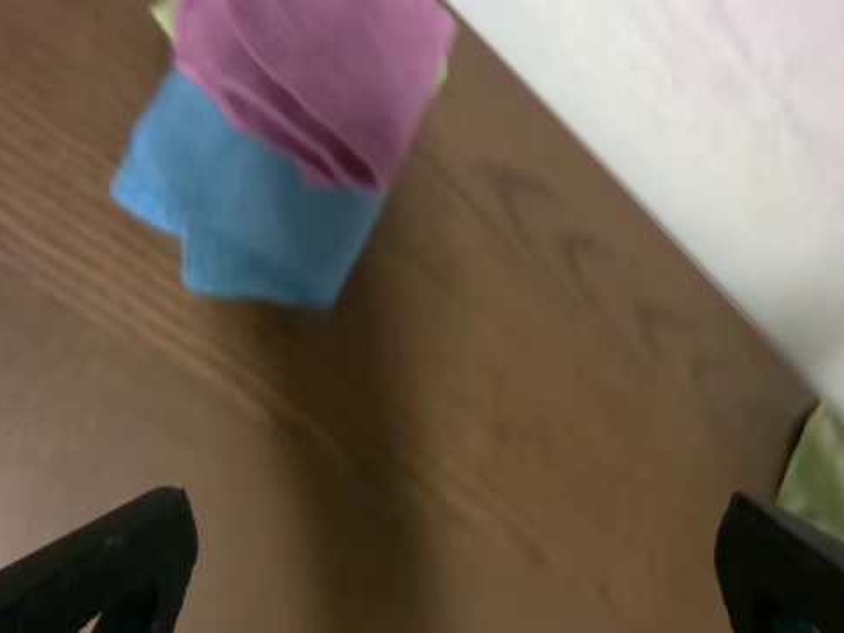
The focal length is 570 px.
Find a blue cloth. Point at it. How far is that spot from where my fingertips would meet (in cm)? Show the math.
Where the fingertips would meet: at (445, 519), depth ≈ 9.5 cm
Blue cloth: at (273, 231), depth ≈ 31.3 cm
Forward = object depth − fingertip depth = 31.3 − 9.5 = 21.8 cm
Right of the fingertips ≈ -9.7 cm
Down from the fingertips ≈ -8.1 cm
Total distance = √(forward² + right² + down²) = √(21.8² + (-9.7)² + (-8.1)²) = 25.2 cm
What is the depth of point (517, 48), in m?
0.477
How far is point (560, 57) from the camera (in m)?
0.468
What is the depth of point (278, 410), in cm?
34.5
